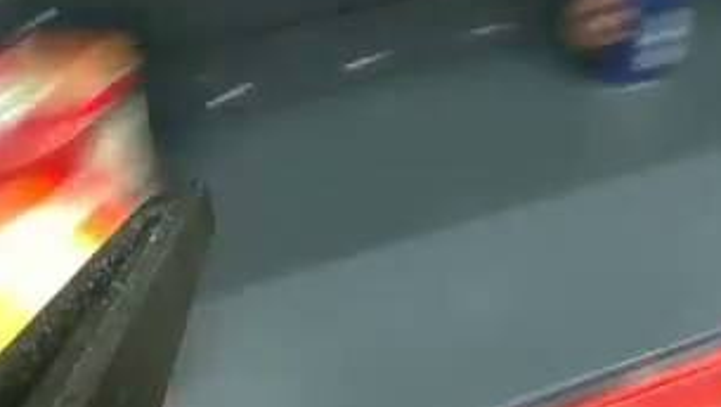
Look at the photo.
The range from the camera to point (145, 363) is 10.0 centimeters.
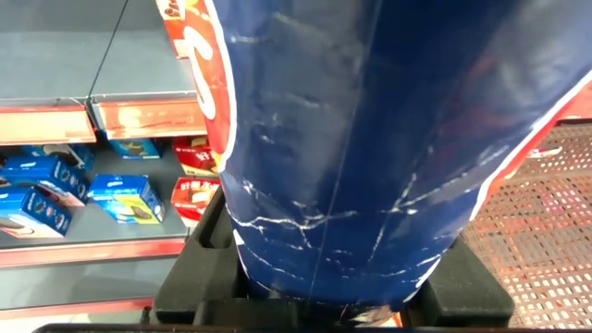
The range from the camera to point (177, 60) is 34.5 centimeters.
